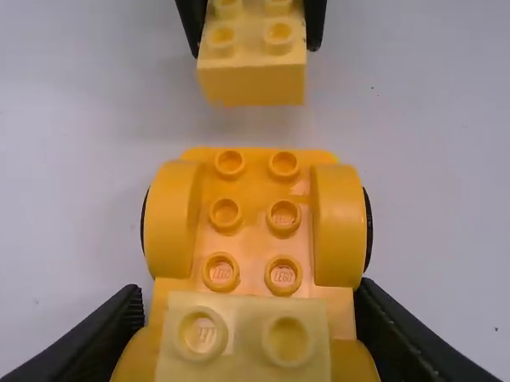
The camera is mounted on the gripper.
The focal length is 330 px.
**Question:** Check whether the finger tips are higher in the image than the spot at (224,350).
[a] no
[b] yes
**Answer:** [b] yes

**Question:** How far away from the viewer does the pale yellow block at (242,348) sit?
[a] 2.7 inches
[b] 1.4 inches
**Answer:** [a] 2.7 inches

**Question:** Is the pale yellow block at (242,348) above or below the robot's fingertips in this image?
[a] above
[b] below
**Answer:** [b] below

